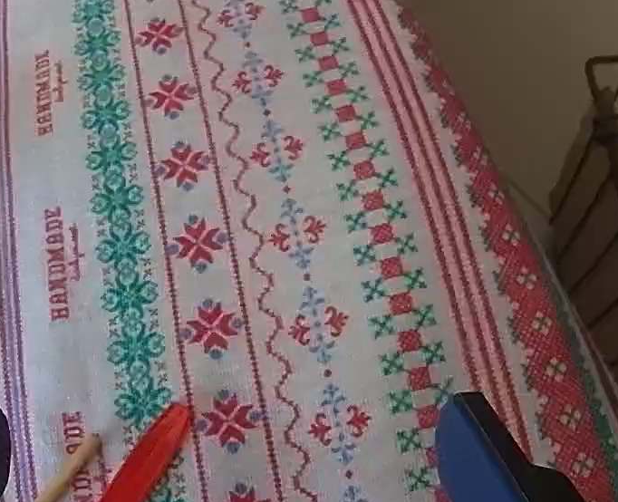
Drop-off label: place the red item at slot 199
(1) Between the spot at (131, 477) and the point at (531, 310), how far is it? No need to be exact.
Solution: 13 cm
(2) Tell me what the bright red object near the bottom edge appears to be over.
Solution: The patterned cloth
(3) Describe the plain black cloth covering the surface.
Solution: The cloth isn't plain black; it is white with colourful cross-stitch-style patterns.
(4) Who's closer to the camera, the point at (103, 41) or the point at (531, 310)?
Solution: the point at (531, 310)
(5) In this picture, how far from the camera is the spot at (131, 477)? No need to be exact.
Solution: 19 cm
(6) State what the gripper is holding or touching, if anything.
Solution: Nothing clearly visible in its grip
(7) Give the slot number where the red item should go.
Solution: Slot 199
